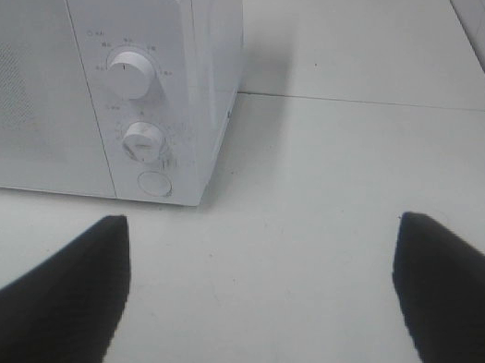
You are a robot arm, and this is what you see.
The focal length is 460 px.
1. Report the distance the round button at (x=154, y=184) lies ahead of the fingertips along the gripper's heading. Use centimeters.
33cm
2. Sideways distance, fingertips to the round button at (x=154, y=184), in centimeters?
Left 11cm
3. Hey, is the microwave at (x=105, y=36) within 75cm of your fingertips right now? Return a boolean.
True
